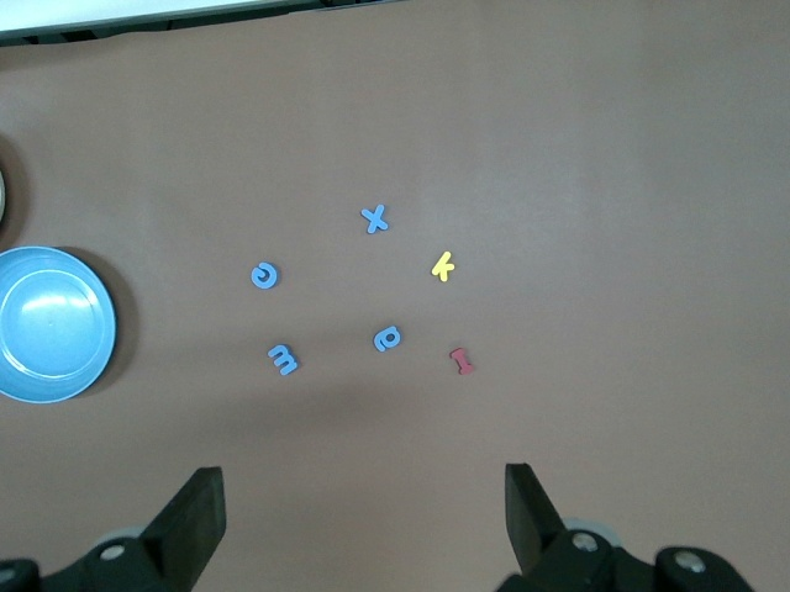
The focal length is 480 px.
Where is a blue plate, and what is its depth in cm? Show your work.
Pixel: (56, 305)
Edge pixels: (58, 250), (58, 401)
Apparent span = 401 - 250 = 151 px
Real span ~ 19.2 cm
Depth = focal length * real span / apparent span = 480 * 19.2 / 151 = 61.0 cm
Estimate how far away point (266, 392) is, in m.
0.61
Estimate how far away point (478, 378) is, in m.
0.60
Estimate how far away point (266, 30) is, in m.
0.58
